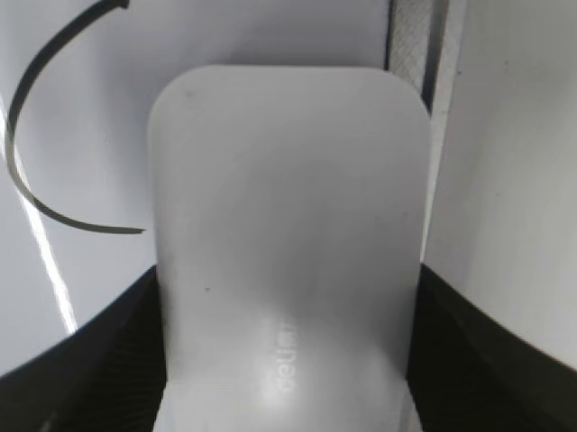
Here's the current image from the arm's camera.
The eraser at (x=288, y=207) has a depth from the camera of 3.7 in.
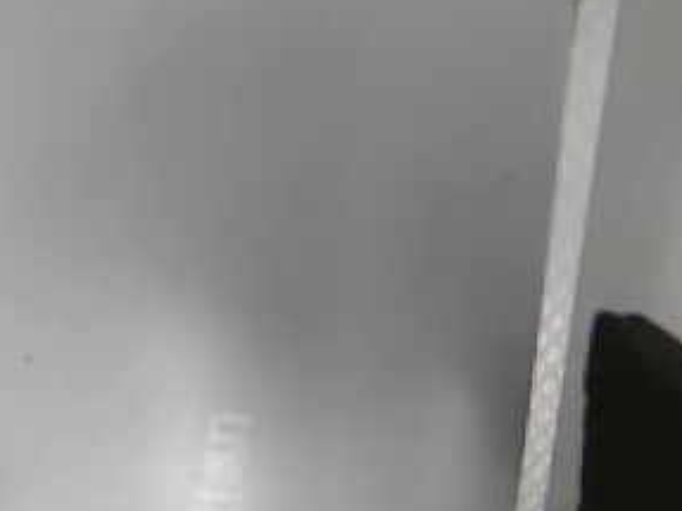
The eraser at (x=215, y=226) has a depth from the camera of 4.2 in.
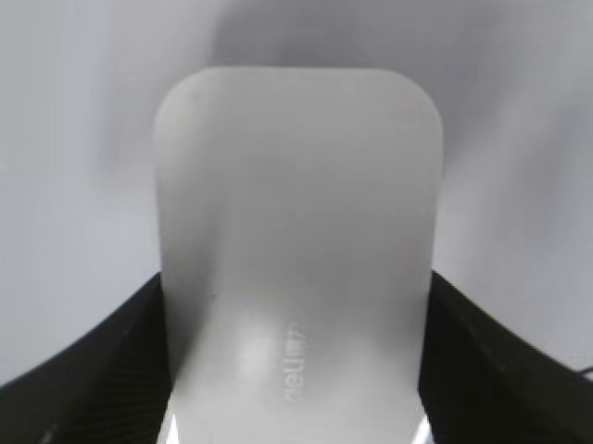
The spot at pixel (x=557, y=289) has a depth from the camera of 7.4 in.
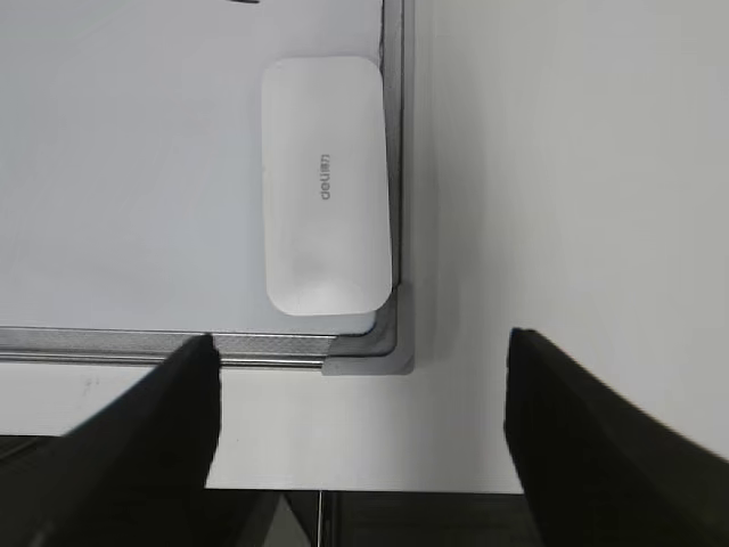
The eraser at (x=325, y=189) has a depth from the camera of 11.7 in.
